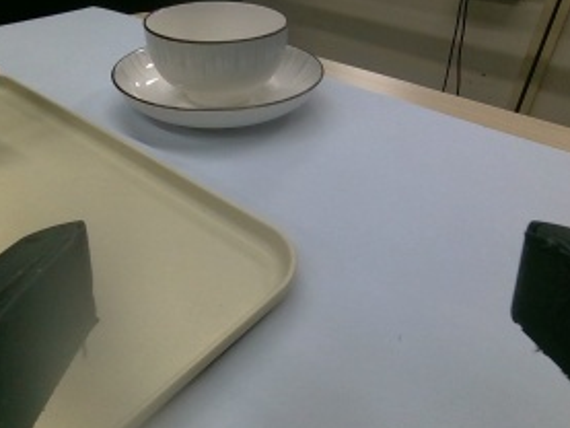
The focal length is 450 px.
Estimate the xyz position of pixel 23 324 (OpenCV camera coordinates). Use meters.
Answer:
(-0.038, 0.016, 0.063)

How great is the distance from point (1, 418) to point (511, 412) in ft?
0.60

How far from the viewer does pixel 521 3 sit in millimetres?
1275

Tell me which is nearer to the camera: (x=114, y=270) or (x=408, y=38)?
(x=114, y=270)

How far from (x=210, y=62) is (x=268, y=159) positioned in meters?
0.08

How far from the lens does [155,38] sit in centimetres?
31.5

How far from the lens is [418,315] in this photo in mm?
217

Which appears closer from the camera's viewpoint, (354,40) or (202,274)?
(202,274)

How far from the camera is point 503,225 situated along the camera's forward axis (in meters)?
0.28

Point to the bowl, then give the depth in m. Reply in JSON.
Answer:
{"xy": [215, 44], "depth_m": 0.304}

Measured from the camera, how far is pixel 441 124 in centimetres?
38.0

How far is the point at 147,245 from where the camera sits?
0.24 metres

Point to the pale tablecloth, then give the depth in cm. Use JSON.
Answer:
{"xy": [404, 219], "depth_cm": 27.6}

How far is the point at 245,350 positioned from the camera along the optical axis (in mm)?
197

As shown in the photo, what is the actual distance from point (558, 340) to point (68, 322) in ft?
0.29

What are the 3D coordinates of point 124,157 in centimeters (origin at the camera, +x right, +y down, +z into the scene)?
(-11.1, -3.9, 30.2)

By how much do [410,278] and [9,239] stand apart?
0.22 m

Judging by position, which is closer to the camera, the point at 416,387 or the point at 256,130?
the point at 416,387

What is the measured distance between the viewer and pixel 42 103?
35.5 cm
